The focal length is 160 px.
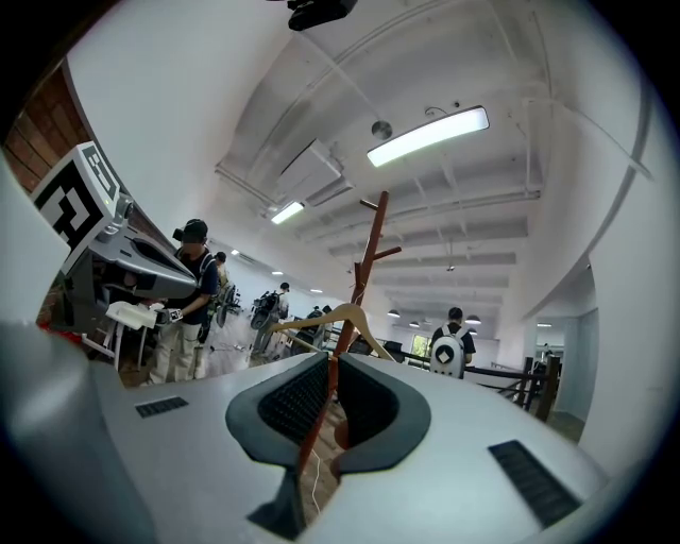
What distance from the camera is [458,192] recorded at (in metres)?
1.931

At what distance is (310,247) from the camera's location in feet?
16.357

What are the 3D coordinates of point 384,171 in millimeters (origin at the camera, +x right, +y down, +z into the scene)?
(669, -1487, 2127)

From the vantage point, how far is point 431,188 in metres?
2.122

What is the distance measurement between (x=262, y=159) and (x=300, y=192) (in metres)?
0.956

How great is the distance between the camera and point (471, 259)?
3.423 metres

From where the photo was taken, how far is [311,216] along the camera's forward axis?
3.683 metres

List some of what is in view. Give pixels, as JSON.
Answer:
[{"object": "hanger", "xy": [349, 312]}, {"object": "rack", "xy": [372, 239]}]

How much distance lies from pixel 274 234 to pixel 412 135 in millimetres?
3994

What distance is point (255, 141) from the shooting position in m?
1.783

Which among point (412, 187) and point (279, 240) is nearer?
point (412, 187)

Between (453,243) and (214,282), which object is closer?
(214,282)

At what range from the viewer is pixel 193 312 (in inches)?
41.48

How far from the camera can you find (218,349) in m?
2.263

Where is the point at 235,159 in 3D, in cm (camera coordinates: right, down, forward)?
(-175.6, -188.3, 211.1)

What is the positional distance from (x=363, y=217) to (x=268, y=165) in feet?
6.741

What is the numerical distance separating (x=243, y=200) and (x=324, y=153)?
266.3cm

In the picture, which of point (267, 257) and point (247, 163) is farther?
point (267, 257)
